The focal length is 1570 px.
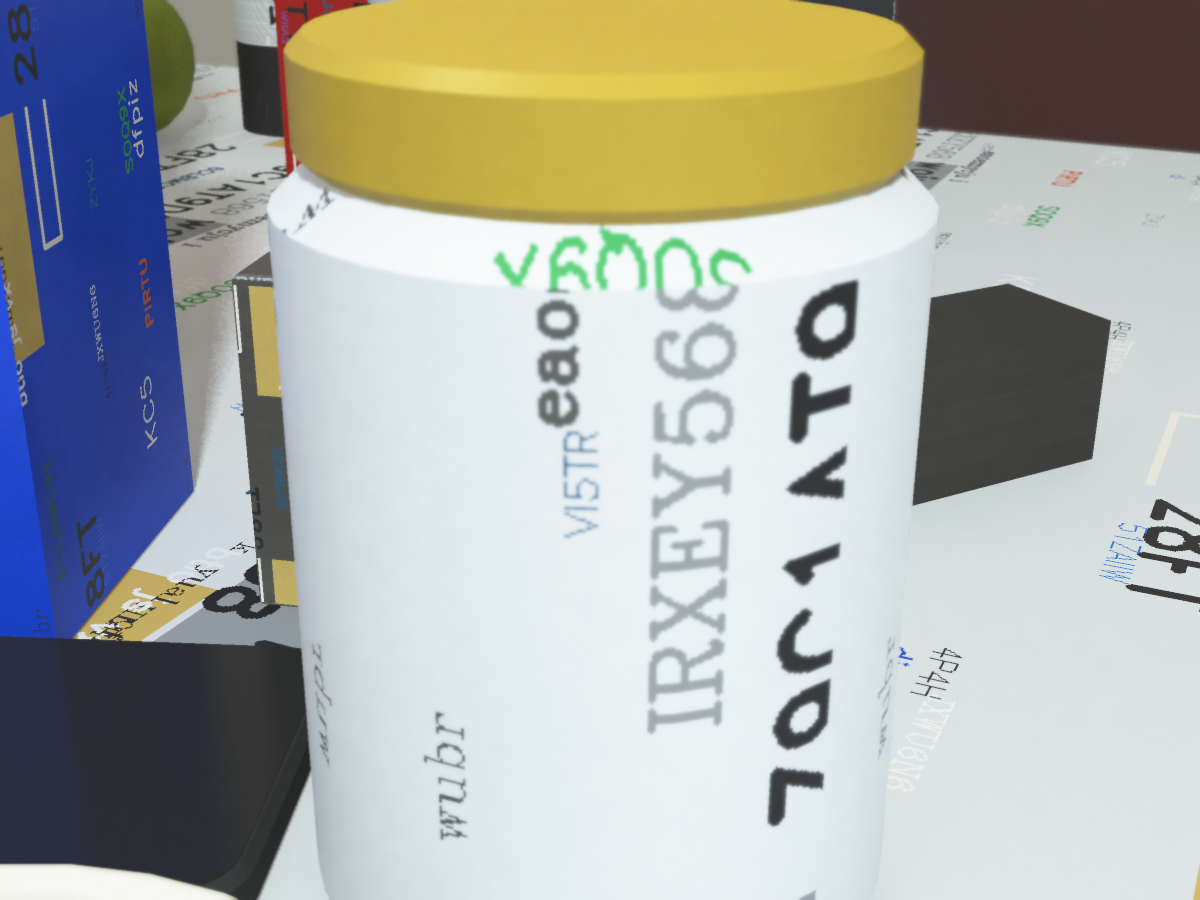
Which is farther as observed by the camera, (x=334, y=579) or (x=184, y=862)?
(x=184, y=862)

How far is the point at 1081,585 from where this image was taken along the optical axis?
30.9 cm

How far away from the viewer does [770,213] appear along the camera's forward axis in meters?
0.161

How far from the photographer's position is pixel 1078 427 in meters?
0.362

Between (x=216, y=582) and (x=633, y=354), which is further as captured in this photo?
(x=216, y=582)

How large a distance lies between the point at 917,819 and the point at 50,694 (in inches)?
5.49

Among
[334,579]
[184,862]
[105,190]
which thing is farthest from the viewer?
[105,190]

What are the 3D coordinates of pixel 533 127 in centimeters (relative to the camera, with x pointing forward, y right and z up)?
(15.2, -0.6, 3.1)

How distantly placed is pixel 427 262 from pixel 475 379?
1.3 cm

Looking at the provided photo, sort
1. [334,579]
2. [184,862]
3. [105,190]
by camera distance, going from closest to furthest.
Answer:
[334,579]
[184,862]
[105,190]

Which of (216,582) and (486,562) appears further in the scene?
(216,582)

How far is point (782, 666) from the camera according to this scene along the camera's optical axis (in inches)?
6.97

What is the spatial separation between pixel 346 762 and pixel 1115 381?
0.937ft

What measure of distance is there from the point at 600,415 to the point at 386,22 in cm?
5.9

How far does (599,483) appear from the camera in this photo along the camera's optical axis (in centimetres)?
16.2

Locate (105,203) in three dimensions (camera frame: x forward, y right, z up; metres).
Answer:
(0.293, -0.092, 0.046)

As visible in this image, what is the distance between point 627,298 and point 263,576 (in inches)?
6.39

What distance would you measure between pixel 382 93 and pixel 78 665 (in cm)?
14.4

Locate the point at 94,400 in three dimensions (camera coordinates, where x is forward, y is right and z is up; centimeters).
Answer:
(29.2, -9.4, 0.9)

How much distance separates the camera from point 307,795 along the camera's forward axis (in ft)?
0.799

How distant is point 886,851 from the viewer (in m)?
0.231

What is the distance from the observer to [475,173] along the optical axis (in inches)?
6.12

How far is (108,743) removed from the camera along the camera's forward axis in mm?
242
